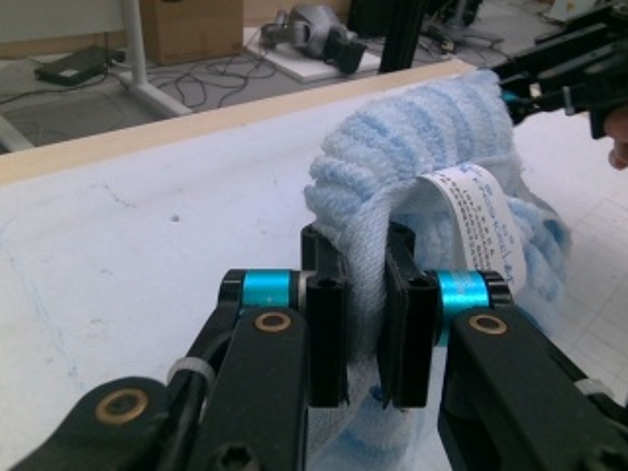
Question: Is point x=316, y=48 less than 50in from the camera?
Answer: no

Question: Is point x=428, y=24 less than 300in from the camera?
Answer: yes

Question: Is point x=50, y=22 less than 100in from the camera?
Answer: yes

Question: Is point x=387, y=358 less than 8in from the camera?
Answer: yes

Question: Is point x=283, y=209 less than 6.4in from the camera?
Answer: no

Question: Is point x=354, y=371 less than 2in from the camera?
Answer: no

